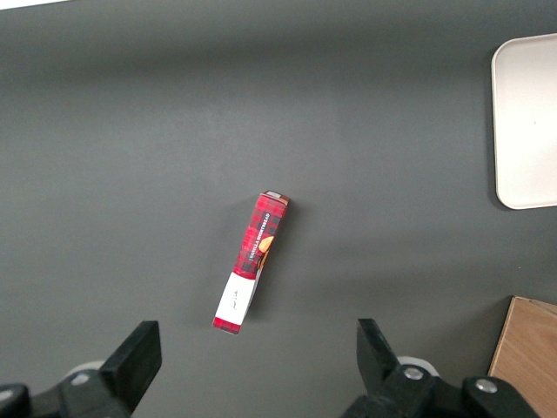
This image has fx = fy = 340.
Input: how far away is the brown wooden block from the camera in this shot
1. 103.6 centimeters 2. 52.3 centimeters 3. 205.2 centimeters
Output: 2. 52.3 centimeters
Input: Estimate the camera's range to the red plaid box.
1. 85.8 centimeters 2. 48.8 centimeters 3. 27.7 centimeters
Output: 2. 48.8 centimeters
